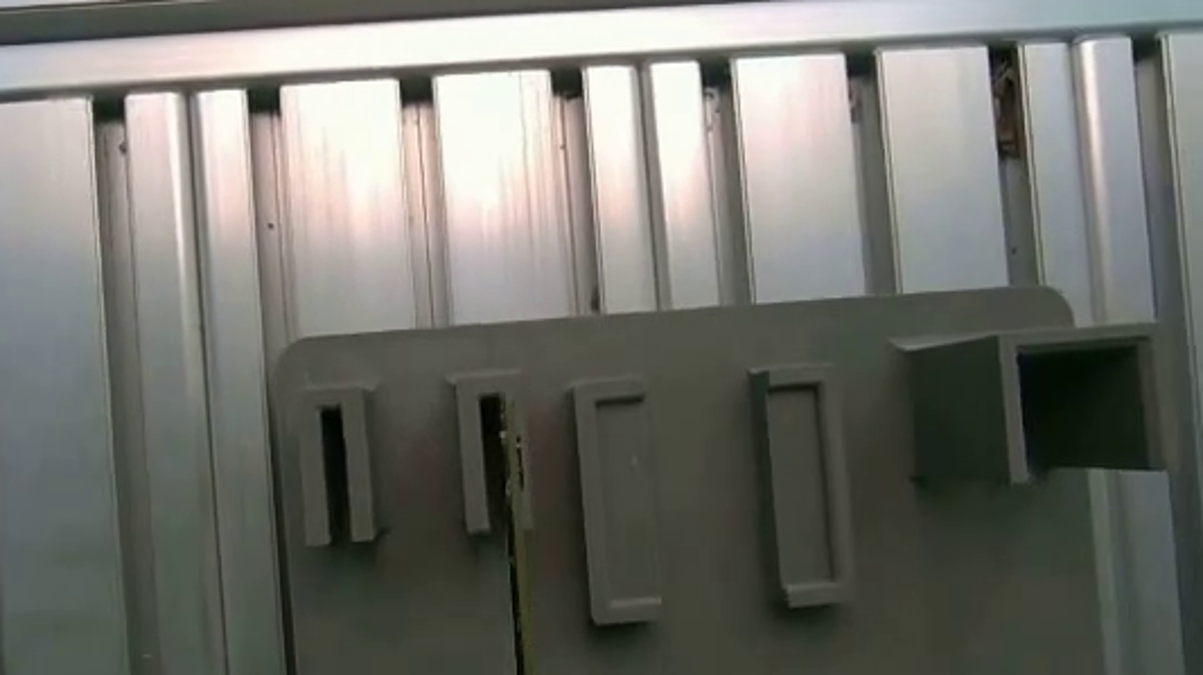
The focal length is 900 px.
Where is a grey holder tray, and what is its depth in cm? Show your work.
Position in the image: (809, 520)
Opposite edges: (292, 652), (1096, 598)
Size in pixels = sqrt((1096 - 292)**2 + (652 - 598)**2) = 806 px
Actual size ~ 20.7 cm
Distance = focal length * actual size / size in pixels = 900 * 20.7 / 806 = 23.1 cm
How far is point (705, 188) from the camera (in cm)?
23.5
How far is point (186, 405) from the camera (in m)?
0.229
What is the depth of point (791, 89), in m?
0.236
